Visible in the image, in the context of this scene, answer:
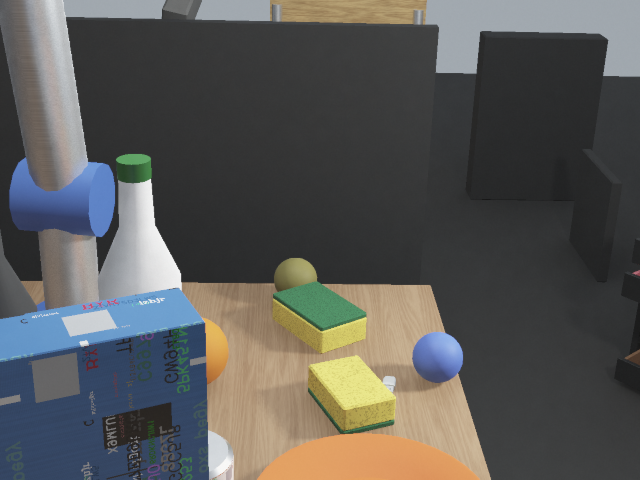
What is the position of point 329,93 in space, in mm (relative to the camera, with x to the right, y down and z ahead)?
(14, -208, 1373)

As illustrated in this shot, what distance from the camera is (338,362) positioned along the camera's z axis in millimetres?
1057

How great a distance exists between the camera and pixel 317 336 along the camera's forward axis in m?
1.136

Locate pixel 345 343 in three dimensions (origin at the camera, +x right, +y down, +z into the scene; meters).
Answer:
(0.031, 0.124, 1.157)

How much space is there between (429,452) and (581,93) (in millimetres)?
2737

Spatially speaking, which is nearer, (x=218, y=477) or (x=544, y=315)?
(x=218, y=477)

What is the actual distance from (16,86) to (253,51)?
1.423 feet

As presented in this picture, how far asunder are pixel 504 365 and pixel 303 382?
59.08 inches

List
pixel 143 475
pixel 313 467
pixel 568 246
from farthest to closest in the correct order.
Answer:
pixel 568 246
pixel 313 467
pixel 143 475

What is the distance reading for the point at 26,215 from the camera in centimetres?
105.9

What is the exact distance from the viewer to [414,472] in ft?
3.024

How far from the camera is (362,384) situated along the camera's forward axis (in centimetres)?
101.7

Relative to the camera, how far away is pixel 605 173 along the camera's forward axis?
114.33 inches

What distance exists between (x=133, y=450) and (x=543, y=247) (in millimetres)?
2717

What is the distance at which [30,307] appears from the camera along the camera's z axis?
0.816 meters

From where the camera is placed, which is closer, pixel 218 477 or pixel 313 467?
pixel 218 477

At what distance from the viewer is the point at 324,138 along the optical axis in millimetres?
1400

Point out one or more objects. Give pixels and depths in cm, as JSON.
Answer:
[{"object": "sponge", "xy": [319, 316], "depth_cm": 115.0}]
